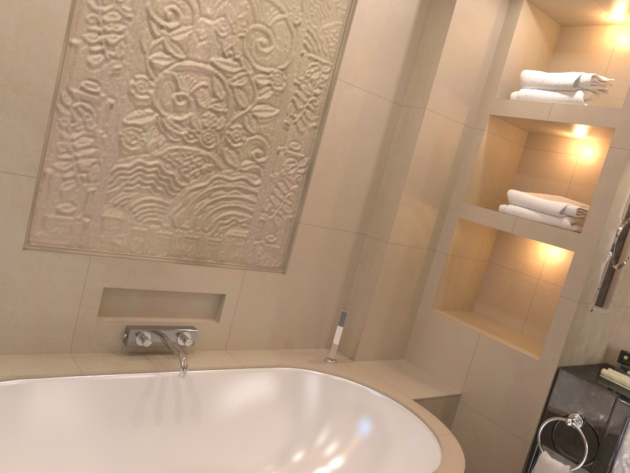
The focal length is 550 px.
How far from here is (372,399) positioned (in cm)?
237

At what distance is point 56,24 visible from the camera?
5.40 feet

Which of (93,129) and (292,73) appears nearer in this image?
(93,129)

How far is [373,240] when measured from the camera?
2645mm

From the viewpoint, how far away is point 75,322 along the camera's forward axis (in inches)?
75.6

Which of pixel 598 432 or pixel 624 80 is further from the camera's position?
pixel 624 80

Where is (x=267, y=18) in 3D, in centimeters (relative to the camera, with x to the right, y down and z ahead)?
(-18, -84, 209)

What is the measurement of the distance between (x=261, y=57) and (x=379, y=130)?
701mm

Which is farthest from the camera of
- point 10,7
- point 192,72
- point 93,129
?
point 192,72

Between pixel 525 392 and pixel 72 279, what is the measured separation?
1.88 meters

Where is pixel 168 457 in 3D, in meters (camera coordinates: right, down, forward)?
(-0.53, 0.80, 1.98)

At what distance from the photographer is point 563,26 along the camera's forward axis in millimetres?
2822

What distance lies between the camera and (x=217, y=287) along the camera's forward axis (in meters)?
2.24

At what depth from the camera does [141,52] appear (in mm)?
1841

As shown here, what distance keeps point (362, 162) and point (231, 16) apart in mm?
887

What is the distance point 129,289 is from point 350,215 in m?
1.06

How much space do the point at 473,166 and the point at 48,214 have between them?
1.91 m

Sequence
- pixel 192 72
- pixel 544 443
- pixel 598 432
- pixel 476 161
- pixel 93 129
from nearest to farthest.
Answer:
pixel 93 129 → pixel 192 72 → pixel 598 432 → pixel 544 443 → pixel 476 161

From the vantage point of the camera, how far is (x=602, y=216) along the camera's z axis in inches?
86.9

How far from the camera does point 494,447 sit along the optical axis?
8.01 ft

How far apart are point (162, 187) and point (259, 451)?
44.9 inches

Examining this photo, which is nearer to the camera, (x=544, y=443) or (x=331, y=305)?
(x=544, y=443)

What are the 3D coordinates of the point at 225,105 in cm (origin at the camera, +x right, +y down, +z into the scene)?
(-34, -50, 208)
